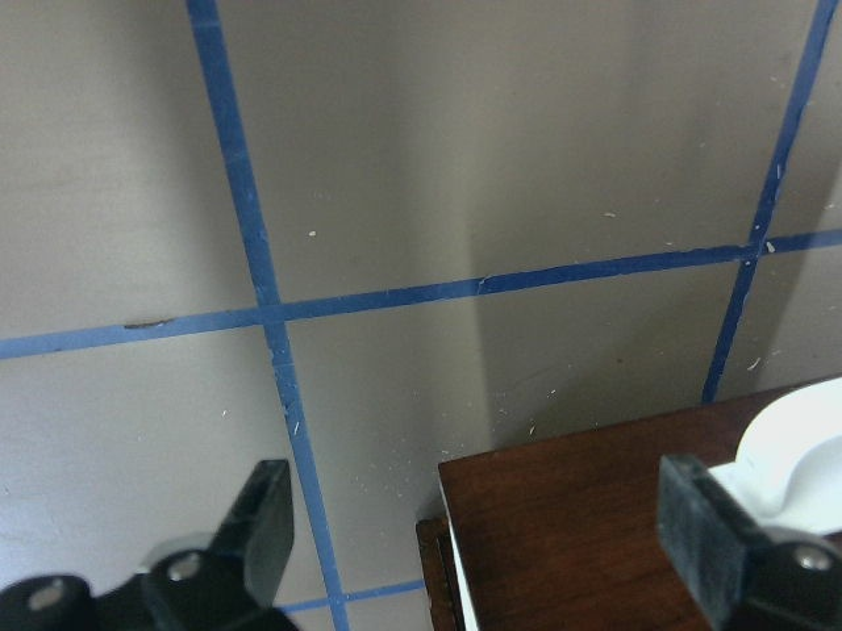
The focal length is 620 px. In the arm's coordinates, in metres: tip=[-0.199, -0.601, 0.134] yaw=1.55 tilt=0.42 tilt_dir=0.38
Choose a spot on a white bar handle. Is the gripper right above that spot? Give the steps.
White bar handle: at (803, 448)
Going straight down, the gripper lands at: (409, 236)
Error right in the image ≈ 0.114 m
Error up in the image ≈ -0.033 m
Image right, in the arm's axes = (cos(yaw), sin(yaw)) = (cos(1.55), sin(1.55)) = (0.021, 1.000)
Image up, in the arm's axes = (-sin(yaw), cos(yaw)) = (-1.000, 0.021)
Move = error right × image right + error up × image up = 0.114 × (0.021, 1.000) + (-0.033) × (-1.000, 0.021) = (0.035, 0.113) m
Goal = tip + move = (-0.199, -0.601) + (0.035, 0.113) = (-0.164, -0.488) m
Distance to move = √(0.035² + 0.113²) = 0.118 m
Lined up (within 0.02 m)? 0.118 ≥ 0.02, so no
